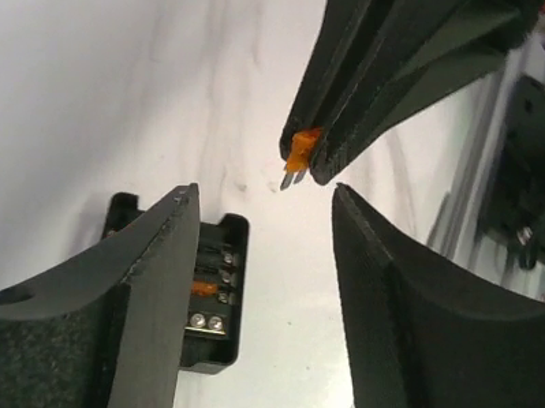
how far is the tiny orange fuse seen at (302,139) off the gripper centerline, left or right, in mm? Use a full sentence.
I need to move sideways to line up with the tiny orange fuse seen at (302,139), and the move is 17 mm to the right.
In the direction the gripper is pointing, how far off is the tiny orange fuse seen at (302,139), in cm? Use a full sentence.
The along-axis distance from the fingertips to the tiny orange fuse seen at (302,139) works out to 1.6 cm.
